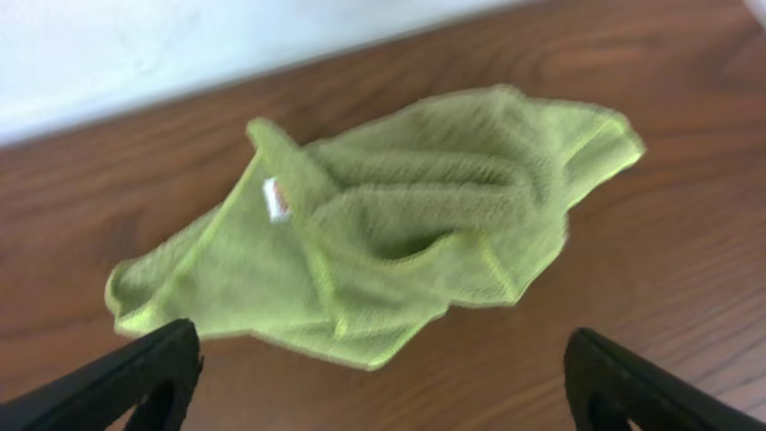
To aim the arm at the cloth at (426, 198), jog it 2.1 centimeters to the right and 0.2 centimeters up.
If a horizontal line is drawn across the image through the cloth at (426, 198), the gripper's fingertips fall below it.
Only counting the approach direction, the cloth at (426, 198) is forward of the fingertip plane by 9.6 centimeters.
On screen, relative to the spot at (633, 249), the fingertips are lower.
